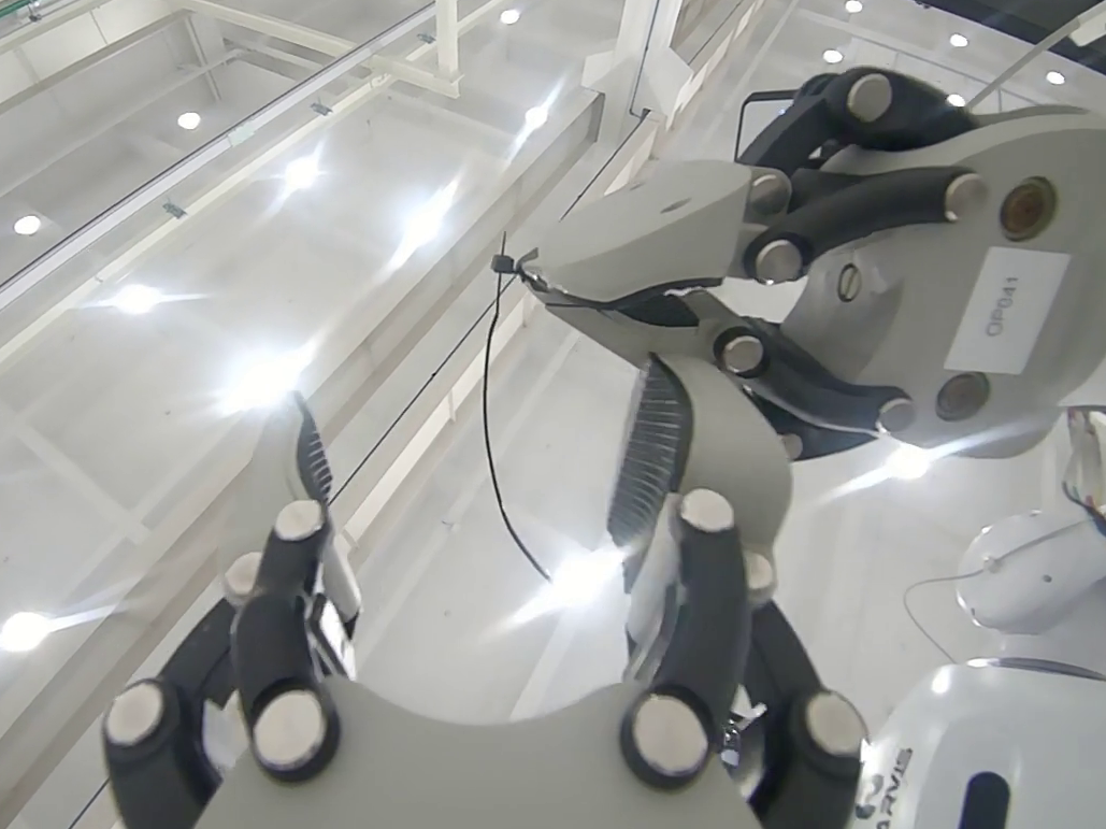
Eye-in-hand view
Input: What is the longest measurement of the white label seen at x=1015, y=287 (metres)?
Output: At its longest, the white label seen at x=1015, y=287 measures roughly 0.026 metres.
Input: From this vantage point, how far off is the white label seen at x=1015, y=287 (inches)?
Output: Measured from the camera, the white label seen at x=1015, y=287 is 4.0 inches away.
